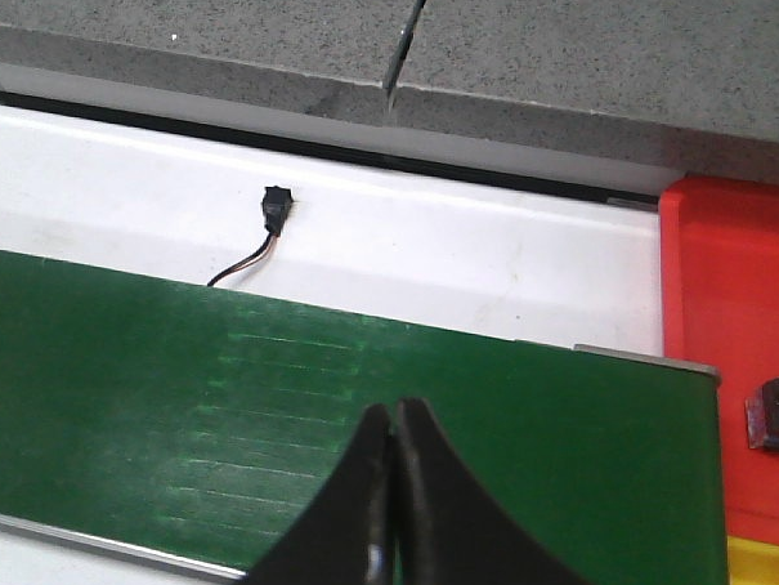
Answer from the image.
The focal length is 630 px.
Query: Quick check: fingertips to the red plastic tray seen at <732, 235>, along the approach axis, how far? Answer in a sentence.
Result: In the gripper's forward direction, the gap from the tips to the red plastic tray seen at <732, 235> measures 14.4 in.
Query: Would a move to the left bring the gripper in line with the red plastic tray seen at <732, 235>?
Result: no
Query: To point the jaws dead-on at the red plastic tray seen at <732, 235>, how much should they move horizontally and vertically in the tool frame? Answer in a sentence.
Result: The alignment correction needed for the red plastic tray seen at <732, 235> in the gripper's frame is 9.9 in right and 2.6 in down.
